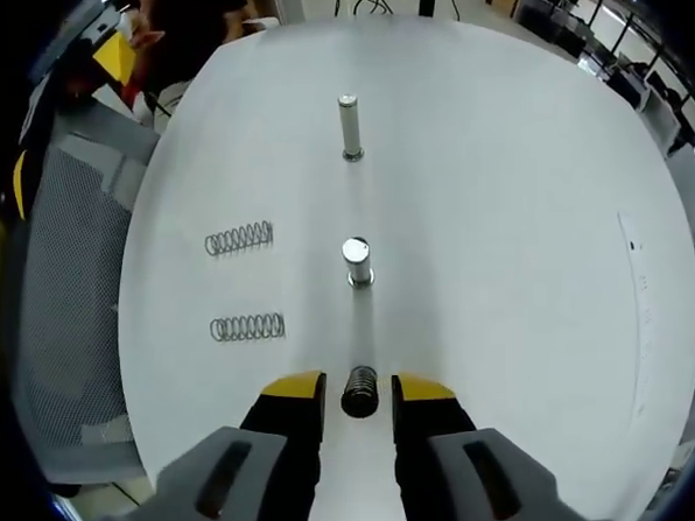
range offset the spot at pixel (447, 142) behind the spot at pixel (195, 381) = 3 centimeters
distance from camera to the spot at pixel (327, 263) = 16 centimeters
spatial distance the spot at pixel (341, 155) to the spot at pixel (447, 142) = 9 centimeters
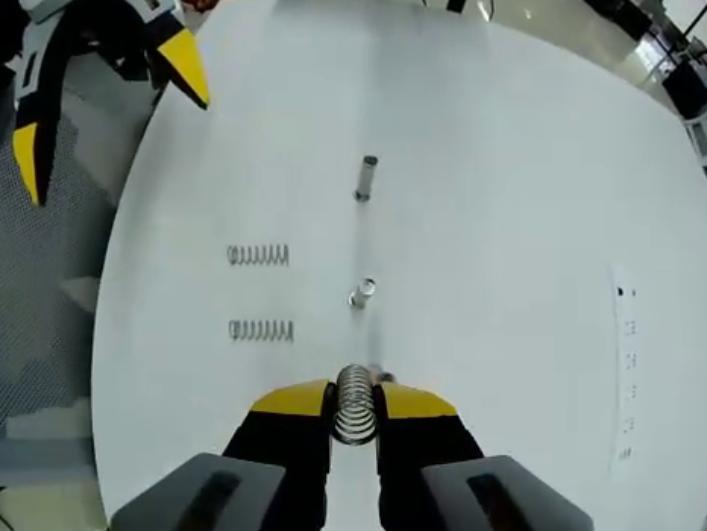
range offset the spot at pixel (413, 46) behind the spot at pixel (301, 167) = 7 centimeters
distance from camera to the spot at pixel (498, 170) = 32 centimeters
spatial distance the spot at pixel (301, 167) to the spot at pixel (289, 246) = 8 centimeters
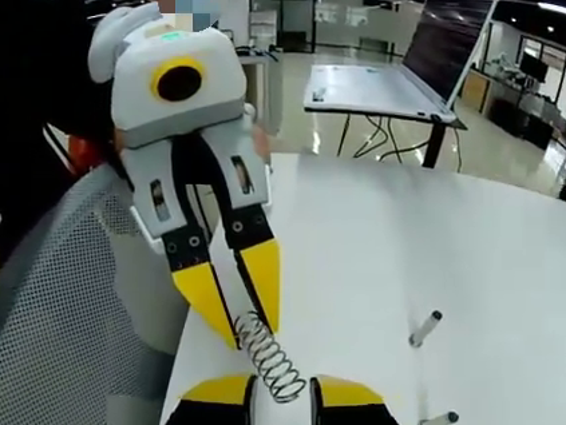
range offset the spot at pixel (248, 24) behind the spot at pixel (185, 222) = 479 centimeters
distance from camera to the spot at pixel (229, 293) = 32 centimeters
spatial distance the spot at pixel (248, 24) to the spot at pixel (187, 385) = 629 centimeters
